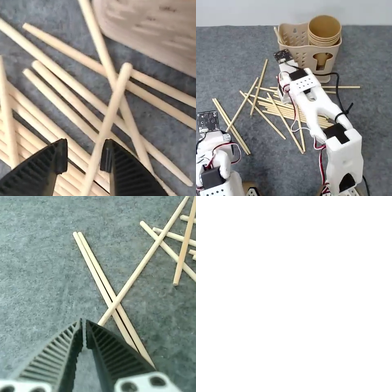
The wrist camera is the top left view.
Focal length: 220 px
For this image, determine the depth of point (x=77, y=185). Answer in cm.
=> 15.0 cm
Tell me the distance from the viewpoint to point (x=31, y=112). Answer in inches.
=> 5.4 in
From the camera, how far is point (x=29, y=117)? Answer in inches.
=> 5.4 in
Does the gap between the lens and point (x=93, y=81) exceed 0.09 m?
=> yes
